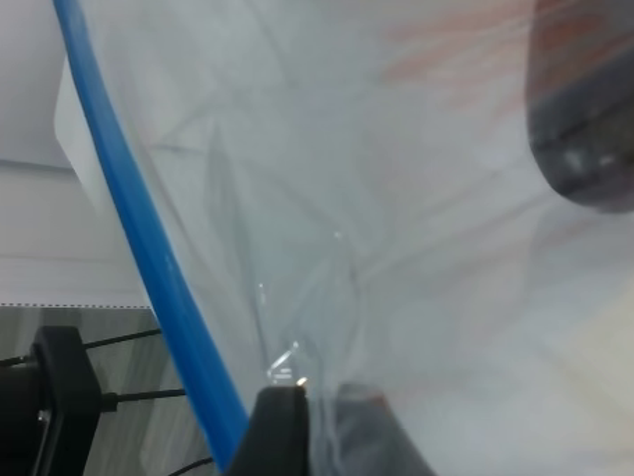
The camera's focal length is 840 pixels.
1. camera to the spot at (6, 208) distance pls
Roughly is fine. Write numbers in words.
one hundred forty-three centimetres
2. Which is farther out, the spot at (4, 292) or the spot at (17, 29)?
the spot at (4, 292)
3. what is distance of the spot at (13, 195) to the camera
Roughly is fine. Write numbers in words.
one hundred forty-one centimetres
4. Depth reading at the spot at (38, 128)? Roughly is fine. Write numbers in words.
ninety-five centimetres
